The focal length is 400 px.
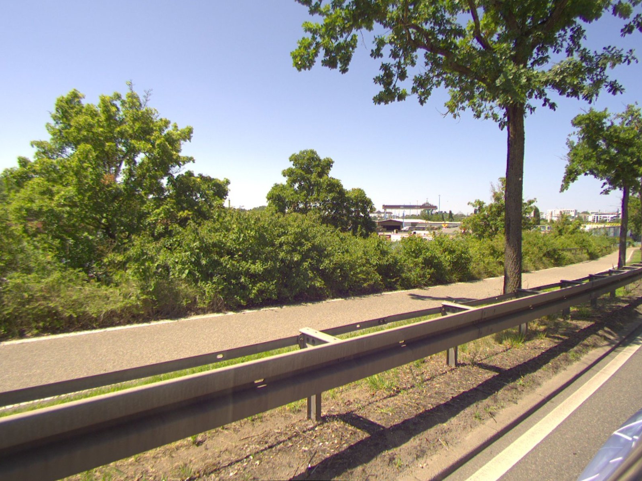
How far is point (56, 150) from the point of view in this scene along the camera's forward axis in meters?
8.54

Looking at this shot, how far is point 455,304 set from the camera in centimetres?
795

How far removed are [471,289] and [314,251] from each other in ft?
14.1

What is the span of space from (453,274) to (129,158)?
884cm

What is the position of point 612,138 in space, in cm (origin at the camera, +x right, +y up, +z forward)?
(1085, 367, 1519)

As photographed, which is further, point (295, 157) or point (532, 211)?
point (532, 211)

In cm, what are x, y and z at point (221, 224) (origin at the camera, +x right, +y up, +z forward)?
(-184, 29, 728)

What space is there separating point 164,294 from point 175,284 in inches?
16.3

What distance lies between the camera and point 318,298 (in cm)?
773

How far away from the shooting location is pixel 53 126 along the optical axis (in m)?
8.51

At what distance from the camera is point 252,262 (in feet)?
23.4

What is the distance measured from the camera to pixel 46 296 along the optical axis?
4947 millimetres

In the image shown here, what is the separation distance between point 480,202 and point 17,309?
23.9 metres

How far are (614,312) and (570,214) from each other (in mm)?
40216

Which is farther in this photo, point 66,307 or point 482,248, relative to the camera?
point 482,248

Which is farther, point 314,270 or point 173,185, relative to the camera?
point 173,185

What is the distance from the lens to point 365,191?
18.2 m

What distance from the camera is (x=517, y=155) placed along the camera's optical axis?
6.68 m

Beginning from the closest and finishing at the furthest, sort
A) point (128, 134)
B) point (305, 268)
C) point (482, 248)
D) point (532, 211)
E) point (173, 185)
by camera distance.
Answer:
point (305, 268) < point (128, 134) < point (173, 185) < point (482, 248) < point (532, 211)

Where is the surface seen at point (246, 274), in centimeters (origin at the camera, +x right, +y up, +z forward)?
(-148, -65, 778)

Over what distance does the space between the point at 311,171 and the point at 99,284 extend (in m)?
11.4

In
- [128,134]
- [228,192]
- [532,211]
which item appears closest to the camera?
[128,134]

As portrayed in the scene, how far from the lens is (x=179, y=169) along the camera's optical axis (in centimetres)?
820
